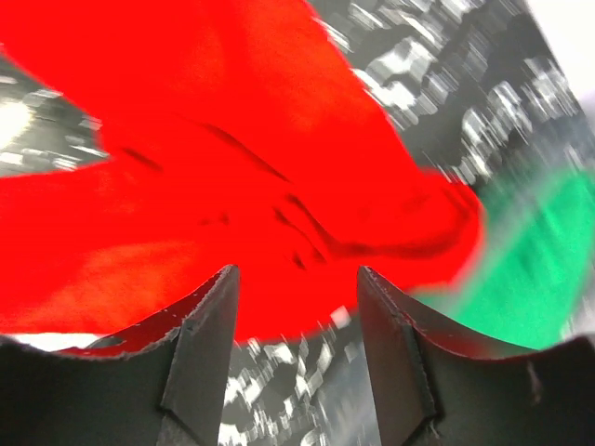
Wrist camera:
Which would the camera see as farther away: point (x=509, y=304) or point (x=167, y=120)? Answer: Point (x=509, y=304).
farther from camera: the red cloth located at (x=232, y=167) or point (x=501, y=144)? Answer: Point (x=501, y=144).
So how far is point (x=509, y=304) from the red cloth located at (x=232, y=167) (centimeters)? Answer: Around 26.6 centimeters.
